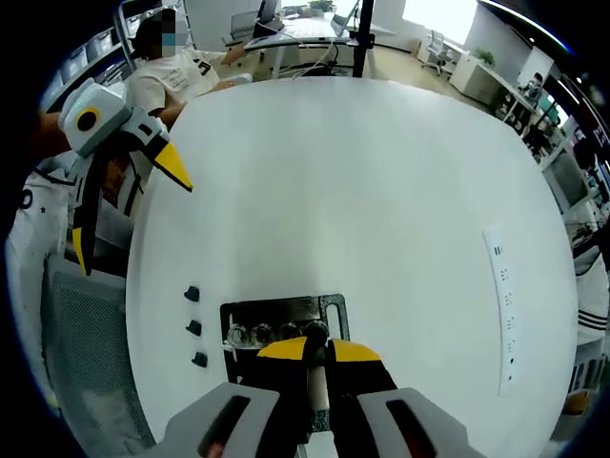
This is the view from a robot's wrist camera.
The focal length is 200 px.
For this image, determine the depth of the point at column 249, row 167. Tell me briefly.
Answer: 27.6 centimetres.
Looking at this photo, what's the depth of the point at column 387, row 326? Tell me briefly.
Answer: Maybe 20.6 centimetres.
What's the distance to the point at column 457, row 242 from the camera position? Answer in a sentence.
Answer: I'd estimate 24.4 centimetres.
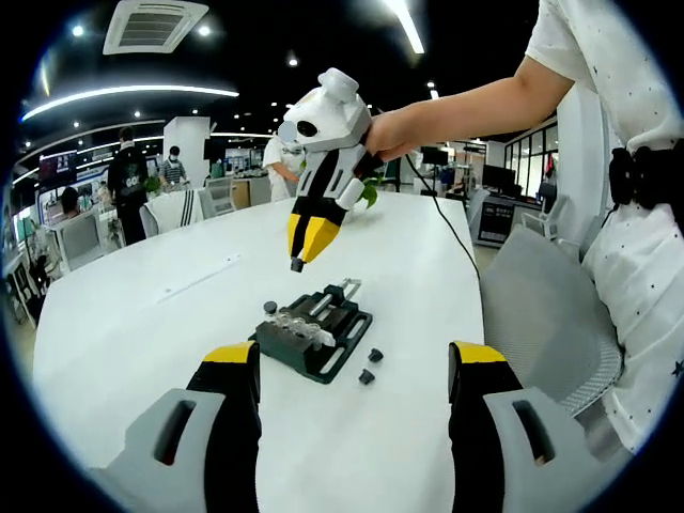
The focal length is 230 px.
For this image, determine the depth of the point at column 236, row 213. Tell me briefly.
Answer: 113.4 centimetres.
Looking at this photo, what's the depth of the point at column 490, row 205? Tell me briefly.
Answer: Maybe 254.9 centimetres.
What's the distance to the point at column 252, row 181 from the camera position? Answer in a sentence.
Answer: I'd estimate 437.6 centimetres.
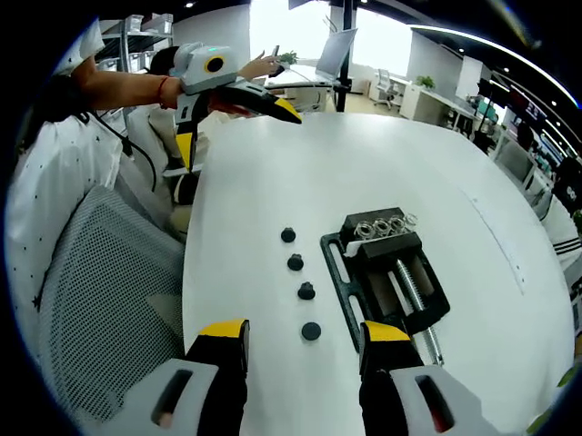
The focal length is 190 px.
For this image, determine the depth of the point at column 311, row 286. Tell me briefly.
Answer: 20.5 centimetres.
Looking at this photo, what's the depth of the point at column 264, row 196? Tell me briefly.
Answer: Maybe 30.1 centimetres.
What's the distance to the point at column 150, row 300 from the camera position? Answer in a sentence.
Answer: I'd estimate 17.6 centimetres.
